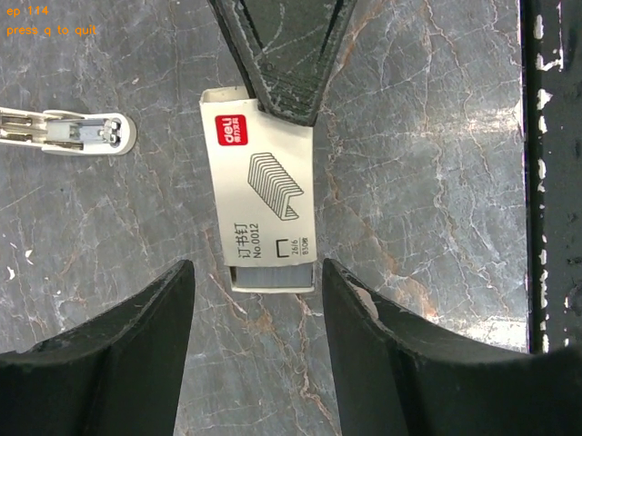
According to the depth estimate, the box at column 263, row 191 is 112 millimetres from the camera.
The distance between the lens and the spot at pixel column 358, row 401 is 95 millimetres.
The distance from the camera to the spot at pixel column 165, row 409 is 100 millimetres.
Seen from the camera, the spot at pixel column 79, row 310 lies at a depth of 273 millimetres.
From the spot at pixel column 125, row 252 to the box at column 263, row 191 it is 185 millimetres.
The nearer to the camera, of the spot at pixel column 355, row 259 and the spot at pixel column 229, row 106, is the spot at pixel column 229, row 106.
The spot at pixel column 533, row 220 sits 193 millimetres from the camera.
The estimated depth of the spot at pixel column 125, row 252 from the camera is 261 millimetres.
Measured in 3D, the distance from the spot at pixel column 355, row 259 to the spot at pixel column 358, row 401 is 125 millimetres.
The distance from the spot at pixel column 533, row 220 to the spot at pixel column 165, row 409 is 181 millimetres.
